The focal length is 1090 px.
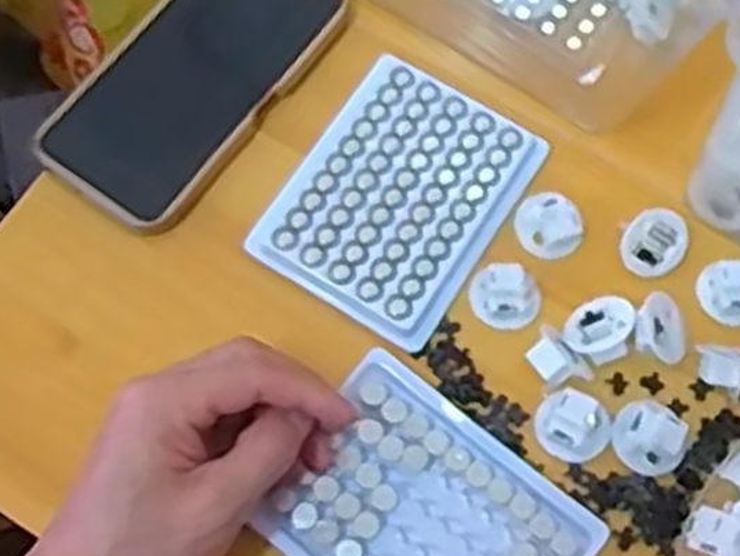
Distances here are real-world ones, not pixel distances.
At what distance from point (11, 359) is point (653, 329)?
283 millimetres

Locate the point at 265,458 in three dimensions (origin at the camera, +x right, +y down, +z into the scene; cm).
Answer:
(-4.0, 7.0, 42.0)

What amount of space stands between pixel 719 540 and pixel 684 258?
0.132 meters

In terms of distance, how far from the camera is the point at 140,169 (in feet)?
1.723

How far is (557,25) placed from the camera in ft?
1.801

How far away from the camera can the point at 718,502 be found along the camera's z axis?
0.473m

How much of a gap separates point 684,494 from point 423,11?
26.2 centimetres

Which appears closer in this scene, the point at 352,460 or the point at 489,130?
the point at 352,460

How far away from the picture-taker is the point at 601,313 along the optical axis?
1.639 ft

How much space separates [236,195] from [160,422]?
147mm

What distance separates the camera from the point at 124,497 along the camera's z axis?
1.292 ft

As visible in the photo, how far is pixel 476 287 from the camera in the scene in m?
0.509

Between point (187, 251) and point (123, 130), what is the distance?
2.99 inches

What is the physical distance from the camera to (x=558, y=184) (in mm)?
552

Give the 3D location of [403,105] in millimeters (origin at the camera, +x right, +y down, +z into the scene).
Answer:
(16, -83, 528)

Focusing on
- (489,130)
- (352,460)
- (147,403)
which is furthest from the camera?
(489,130)

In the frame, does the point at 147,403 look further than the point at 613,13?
No

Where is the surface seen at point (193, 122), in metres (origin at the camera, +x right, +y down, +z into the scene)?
(-0.087, -0.077, 0.537)

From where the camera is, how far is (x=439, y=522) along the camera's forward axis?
1.528 ft

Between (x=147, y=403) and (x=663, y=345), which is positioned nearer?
(x=147, y=403)

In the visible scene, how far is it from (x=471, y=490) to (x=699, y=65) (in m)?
0.236

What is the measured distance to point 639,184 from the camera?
1.812ft

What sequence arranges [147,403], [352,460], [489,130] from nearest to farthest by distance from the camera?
[147,403], [352,460], [489,130]
